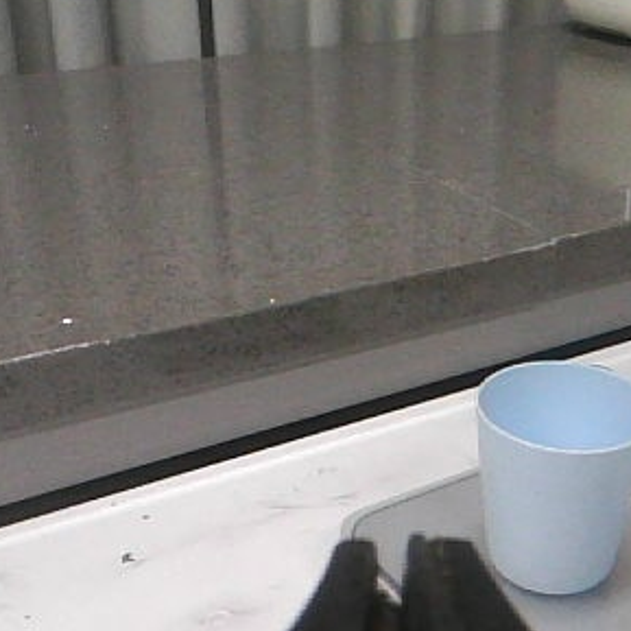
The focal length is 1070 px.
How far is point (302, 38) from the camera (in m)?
1.255
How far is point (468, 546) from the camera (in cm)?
12.2
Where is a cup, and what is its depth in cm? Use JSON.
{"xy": [566, 426], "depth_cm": 48.4}
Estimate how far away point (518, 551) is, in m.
0.461
